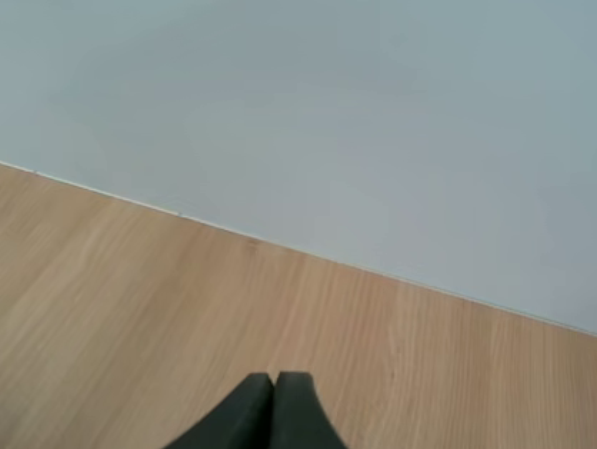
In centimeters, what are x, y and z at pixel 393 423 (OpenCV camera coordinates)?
(6.5, 13.7, 37.2)

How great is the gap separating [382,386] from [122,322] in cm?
19.5

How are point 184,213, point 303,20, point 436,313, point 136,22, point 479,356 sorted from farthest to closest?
point 184,213 → point 436,313 → point 479,356 → point 136,22 → point 303,20

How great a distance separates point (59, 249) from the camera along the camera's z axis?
455 mm

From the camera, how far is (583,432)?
14.99 inches

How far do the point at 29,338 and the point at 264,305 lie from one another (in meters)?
0.166

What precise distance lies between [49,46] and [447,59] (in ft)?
0.949

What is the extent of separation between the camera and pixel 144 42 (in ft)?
1.309

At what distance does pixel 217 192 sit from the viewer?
46.9cm

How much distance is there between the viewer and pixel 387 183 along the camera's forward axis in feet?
1.363

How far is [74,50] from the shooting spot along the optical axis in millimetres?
421

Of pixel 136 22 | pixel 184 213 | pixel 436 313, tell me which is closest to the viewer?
pixel 136 22

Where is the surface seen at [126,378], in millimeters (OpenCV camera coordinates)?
(-115, 104, 377)

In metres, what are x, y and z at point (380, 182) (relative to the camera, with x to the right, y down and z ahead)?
(0.062, -0.032, 0.416)

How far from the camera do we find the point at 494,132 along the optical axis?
1.197 feet

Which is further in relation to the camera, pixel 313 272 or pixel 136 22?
pixel 313 272

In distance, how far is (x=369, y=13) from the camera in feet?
1.117

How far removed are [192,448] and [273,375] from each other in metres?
0.320

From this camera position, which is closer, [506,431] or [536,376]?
[506,431]

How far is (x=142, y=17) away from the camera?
0.387m

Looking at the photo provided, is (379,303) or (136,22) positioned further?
(379,303)

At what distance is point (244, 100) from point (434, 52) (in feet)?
0.458

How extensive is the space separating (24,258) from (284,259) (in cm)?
20.3
